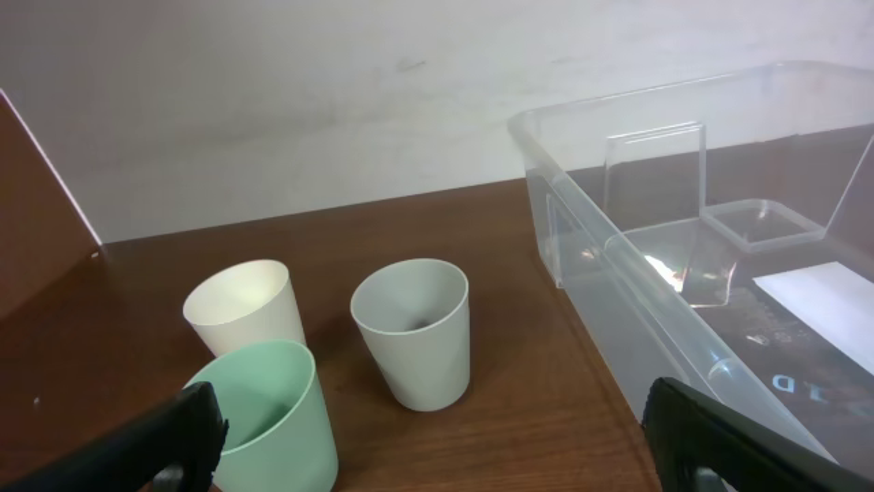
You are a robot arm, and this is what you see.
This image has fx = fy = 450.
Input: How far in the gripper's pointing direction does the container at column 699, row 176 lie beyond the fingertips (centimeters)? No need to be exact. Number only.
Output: 34
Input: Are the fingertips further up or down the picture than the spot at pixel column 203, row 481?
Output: up
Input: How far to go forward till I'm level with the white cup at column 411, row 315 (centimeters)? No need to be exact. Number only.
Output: 20
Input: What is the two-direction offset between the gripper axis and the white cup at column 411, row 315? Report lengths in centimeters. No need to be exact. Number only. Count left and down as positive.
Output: [2, 12]
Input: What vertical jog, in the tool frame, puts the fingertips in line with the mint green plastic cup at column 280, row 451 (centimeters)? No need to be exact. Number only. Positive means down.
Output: 11
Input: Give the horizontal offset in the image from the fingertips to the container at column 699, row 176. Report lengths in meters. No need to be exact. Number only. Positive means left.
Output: -0.25
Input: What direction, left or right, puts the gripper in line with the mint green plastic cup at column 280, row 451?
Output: left
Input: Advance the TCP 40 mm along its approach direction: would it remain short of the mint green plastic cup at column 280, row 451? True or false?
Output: true
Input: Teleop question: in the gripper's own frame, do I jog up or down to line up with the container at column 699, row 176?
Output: down
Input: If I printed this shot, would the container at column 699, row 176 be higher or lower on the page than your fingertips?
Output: higher
